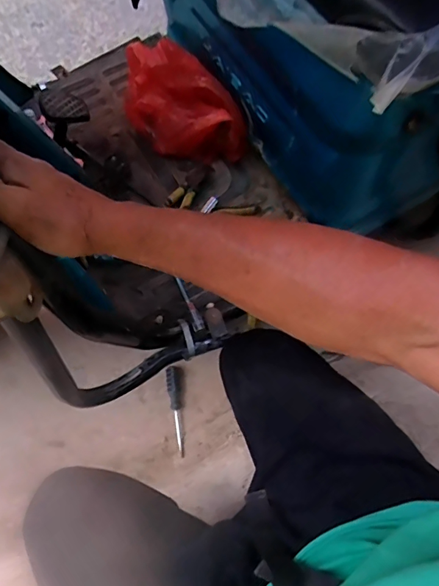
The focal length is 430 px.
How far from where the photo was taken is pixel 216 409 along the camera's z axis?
3.078 ft

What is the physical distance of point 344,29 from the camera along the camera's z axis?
1.521 ft

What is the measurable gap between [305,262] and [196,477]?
718mm

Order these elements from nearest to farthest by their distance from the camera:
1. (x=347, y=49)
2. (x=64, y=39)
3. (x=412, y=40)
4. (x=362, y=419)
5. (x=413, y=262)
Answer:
(x=413, y=262) < (x=412, y=40) < (x=347, y=49) < (x=362, y=419) < (x=64, y=39)

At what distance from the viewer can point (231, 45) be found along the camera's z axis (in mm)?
722

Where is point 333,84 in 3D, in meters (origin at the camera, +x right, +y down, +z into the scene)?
(0.137, -0.249, 0.513)

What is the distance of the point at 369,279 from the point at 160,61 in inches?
26.20

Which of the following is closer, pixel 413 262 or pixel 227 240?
pixel 413 262

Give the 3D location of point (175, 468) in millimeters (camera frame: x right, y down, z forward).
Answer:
(-93, 369, 903)

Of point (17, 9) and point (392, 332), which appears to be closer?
point (392, 332)

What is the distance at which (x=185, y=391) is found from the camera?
37.99 inches

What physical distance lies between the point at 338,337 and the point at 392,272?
57mm

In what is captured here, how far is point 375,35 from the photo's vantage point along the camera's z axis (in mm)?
432

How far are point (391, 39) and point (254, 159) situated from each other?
0.42m

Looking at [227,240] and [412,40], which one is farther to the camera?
[412,40]

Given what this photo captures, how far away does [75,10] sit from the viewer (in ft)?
4.86

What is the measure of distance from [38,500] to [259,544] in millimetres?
302

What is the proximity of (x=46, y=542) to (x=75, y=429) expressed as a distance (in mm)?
398

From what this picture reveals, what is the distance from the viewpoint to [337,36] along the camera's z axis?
18.52 inches

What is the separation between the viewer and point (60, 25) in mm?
1454

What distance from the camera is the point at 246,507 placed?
0.58 metres

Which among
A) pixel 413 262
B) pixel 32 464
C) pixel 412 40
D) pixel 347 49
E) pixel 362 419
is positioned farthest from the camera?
pixel 32 464

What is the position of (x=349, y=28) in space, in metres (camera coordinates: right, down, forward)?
(0.138, -0.282, 0.458)
